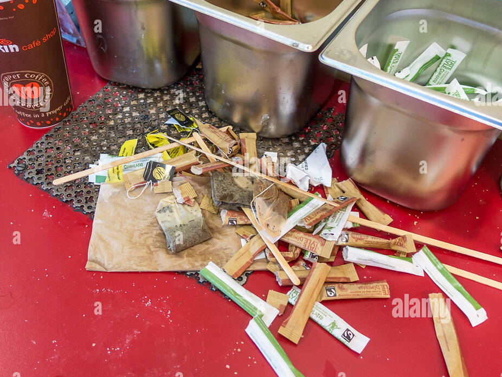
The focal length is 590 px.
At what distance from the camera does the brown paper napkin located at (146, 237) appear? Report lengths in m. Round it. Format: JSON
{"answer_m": 0.43}
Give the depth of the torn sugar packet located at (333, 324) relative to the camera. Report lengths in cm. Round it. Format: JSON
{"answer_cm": 39}
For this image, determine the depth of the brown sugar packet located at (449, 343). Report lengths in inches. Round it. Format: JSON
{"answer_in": 15}
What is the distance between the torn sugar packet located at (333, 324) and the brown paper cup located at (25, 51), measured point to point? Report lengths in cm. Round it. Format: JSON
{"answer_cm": 30}
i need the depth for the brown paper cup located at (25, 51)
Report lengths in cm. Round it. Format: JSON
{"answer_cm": 44}
